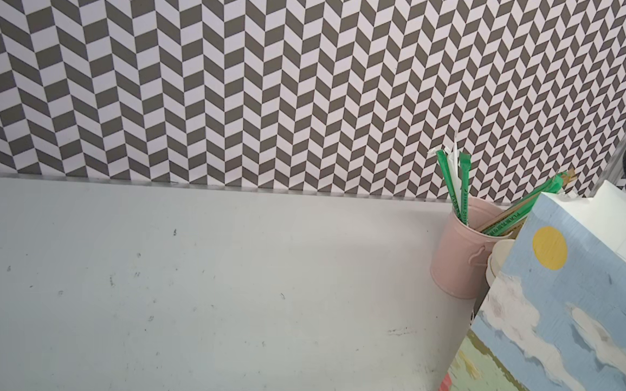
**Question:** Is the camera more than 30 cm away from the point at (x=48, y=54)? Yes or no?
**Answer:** yes

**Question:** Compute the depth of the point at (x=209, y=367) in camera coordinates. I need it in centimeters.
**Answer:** 41.0 cm

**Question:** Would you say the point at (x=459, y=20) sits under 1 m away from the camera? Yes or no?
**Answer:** yes

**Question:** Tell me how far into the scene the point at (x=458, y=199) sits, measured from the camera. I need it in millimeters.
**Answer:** 474 mm

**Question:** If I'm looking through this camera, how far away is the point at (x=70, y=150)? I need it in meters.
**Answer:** 0.644 m

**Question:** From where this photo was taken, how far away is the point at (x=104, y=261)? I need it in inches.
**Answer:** 20.3 in

